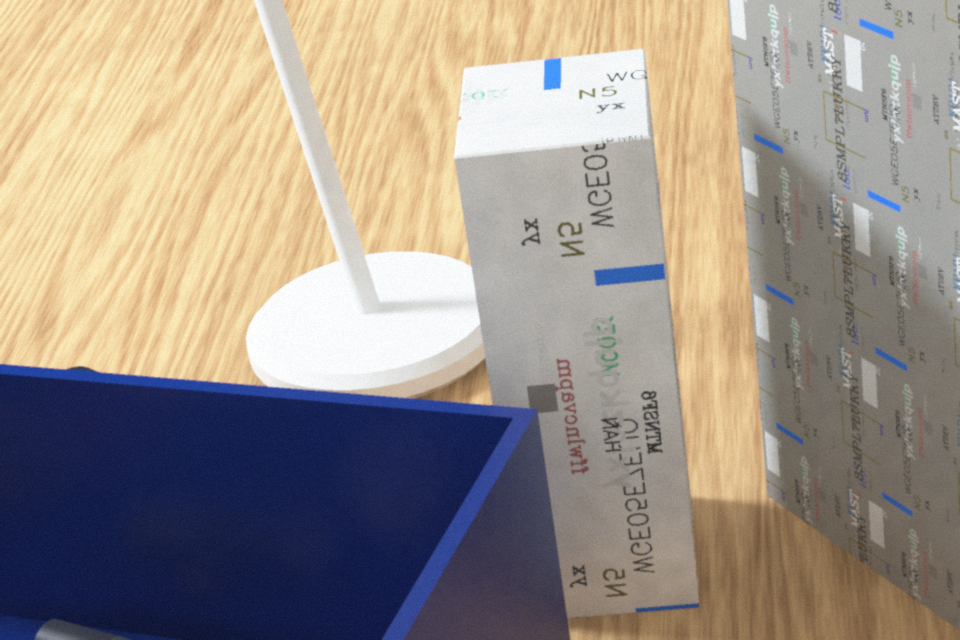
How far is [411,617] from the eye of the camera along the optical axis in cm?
62.8

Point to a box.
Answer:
[583,315]

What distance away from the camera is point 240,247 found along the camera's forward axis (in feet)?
3.636

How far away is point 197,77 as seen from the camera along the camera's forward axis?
131.0cm

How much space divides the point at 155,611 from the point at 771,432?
0.248 metres

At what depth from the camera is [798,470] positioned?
830 millimetres

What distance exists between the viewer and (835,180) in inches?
28.96

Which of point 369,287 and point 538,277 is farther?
point 369,287

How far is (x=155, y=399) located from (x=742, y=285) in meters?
0.342

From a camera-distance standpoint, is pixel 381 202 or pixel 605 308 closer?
pixel 605 308

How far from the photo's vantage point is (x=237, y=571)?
79.6 cm

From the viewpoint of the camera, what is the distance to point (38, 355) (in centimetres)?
103.9

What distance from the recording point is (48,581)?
83.5cm

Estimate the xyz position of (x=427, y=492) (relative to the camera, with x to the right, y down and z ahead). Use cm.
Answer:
(-1.8, 6.0, 74.3)

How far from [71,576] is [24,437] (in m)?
0.064

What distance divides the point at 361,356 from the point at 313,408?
0.725 ft

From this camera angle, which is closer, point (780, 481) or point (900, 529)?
point (900, 529)

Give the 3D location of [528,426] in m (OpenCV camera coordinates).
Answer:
(0.016, 0.035, 0.708)
